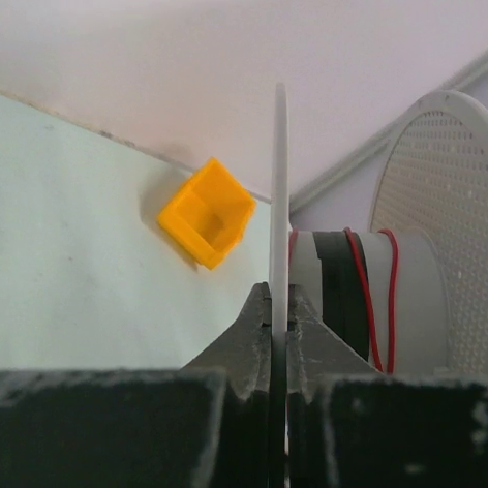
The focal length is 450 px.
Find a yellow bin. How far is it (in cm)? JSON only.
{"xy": [205, 216], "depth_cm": 81.2}
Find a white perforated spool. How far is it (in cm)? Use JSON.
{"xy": [455, 193], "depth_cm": 15.4}
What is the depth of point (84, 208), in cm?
60.7
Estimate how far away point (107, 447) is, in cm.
3.1
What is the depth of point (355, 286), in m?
0.163
